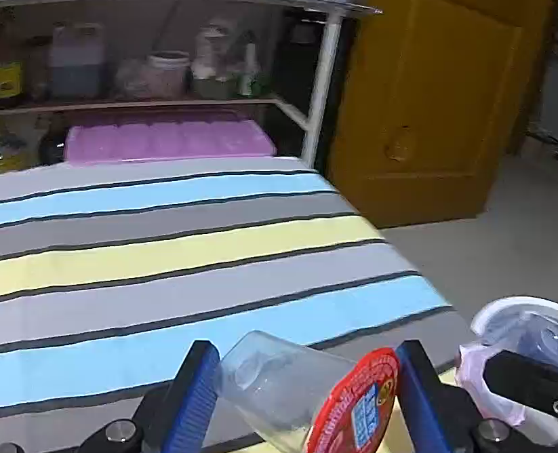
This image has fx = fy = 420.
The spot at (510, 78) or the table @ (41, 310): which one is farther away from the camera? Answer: the spot at (510, 78)
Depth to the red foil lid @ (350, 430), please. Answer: 0.09 m
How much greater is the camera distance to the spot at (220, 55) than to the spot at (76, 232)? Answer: 0.76 m
